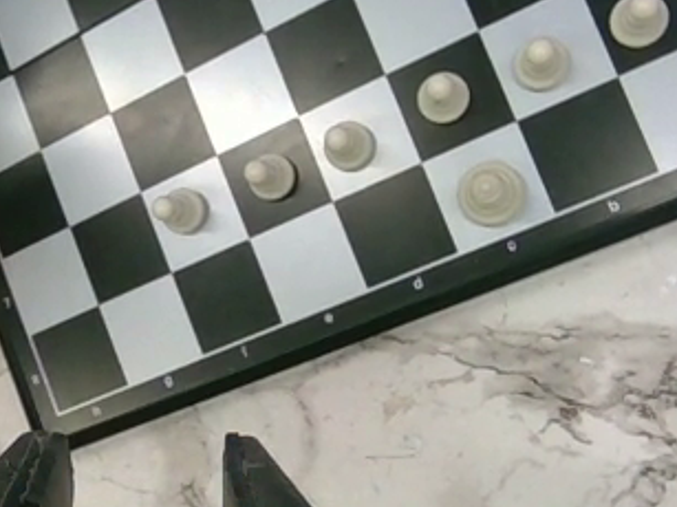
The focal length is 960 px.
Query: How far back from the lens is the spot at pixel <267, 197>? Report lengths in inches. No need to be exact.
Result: 13 inches, roughly.
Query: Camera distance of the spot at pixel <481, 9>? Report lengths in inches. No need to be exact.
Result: Roughly 13 inches from the viewpoint.
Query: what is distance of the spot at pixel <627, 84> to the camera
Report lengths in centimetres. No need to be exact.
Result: About 31 centimetres from the camera.
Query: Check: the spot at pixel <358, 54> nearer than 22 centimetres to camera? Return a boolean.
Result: false
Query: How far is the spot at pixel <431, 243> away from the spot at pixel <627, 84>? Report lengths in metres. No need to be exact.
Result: My estimate is 0.07 metres.
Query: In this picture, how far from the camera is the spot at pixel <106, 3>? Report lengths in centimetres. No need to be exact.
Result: Estimated at 35 centimetres.
